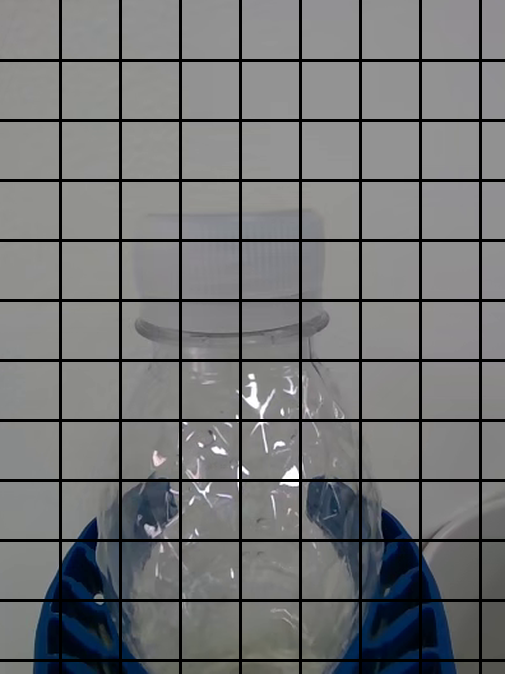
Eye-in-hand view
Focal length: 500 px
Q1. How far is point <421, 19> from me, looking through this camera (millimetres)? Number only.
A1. 245

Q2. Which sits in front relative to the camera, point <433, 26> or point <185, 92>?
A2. point <185, 92>

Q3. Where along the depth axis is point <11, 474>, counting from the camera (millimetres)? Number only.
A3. 198

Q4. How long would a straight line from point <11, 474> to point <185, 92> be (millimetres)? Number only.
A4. 168

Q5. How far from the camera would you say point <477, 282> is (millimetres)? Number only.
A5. 291

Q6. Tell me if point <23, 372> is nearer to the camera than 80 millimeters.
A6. nope

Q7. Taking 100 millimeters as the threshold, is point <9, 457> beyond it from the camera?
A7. yep

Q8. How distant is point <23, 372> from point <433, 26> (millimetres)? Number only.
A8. 250

